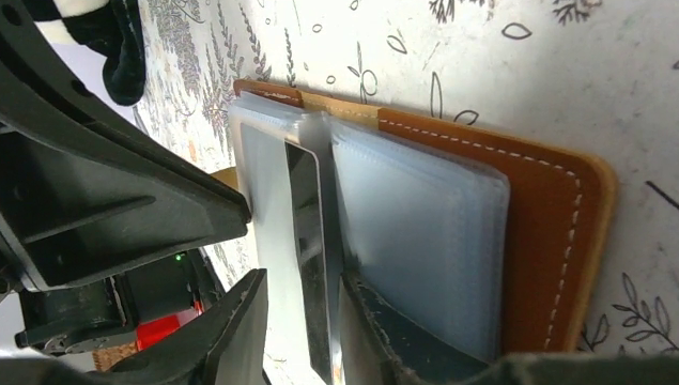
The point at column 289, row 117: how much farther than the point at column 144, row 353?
6.1 cm.
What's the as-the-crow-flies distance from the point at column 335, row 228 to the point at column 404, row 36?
5.4 cm.
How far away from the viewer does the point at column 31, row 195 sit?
16.0 cm.
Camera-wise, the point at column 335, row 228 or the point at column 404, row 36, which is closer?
The point at column 404, row 36.
